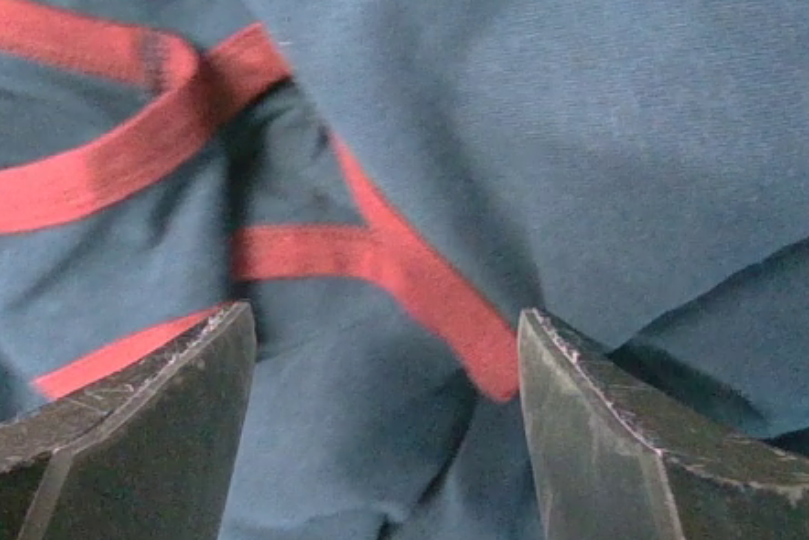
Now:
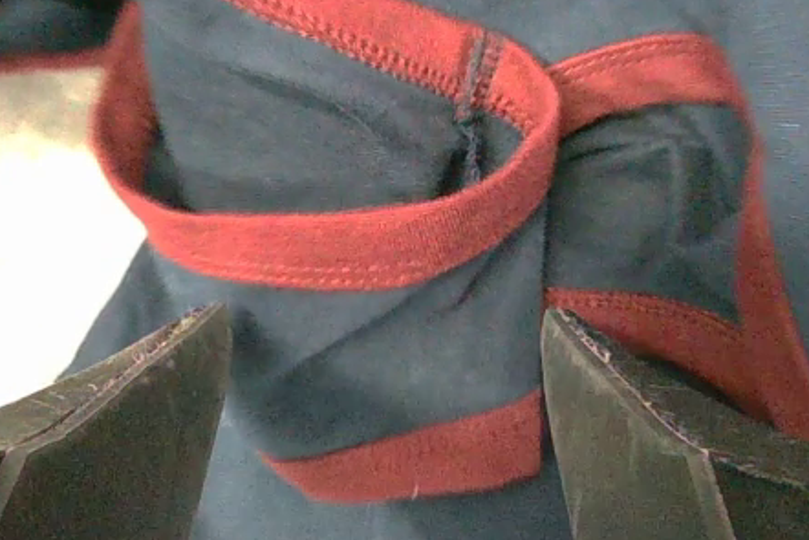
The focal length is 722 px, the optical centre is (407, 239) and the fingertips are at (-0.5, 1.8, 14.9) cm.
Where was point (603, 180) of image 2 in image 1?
[283, 136]
